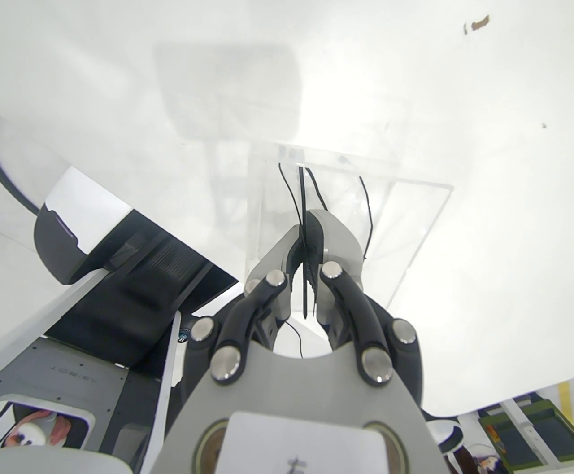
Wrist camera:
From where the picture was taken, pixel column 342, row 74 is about 104 millimeters away.
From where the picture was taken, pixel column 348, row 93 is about 108 millimeters away.
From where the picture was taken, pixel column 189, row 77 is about 100 millimeters away.
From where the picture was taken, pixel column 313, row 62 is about 101 millimeters away.
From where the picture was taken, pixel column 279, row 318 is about 86 millimeters away.
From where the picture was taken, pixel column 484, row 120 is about 119 millimeters away.
